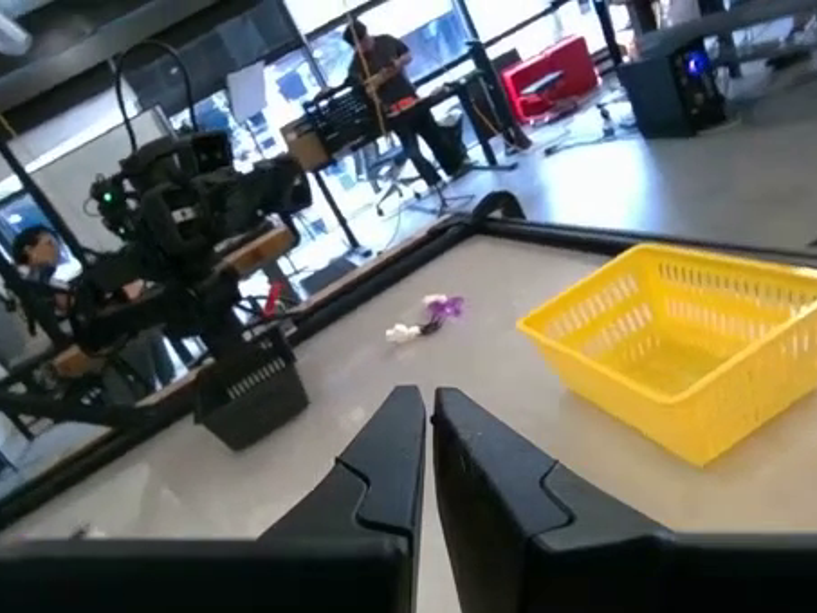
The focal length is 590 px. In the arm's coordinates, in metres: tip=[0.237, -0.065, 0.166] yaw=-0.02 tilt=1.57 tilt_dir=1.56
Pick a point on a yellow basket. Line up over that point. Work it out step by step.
Yellow basket: pixel (688, 336)
Where the gripper would land: below the image
Gap right in the image ≈ 0.129 m
Gap up in the image ≈ 0.263 m
Image right, in the arm's axes = (cos(yaw), sin(yaw)) = (cos(-0.02), sin(-0.02)) = (1.000, -0.020)
Image up, in the arm's axes = (-sin(yaw), cos(yaw)) = (0.020, 1.000)
Move = gap right × image right + gap up × image up = 0.129 × (1.000, -0.020) + 0.263 × (0.020, 1.000) = (0.134, 0.260) m
New position = tip + move = (0.237, -0.065) + (0.134, 0.260) = (0.371, 0.195) m
Length of the move = √(0.134² + 0.260²) = 0.292 m
Already lined up (within 0.02 m)? 0.292 ≥ 0.02, so no
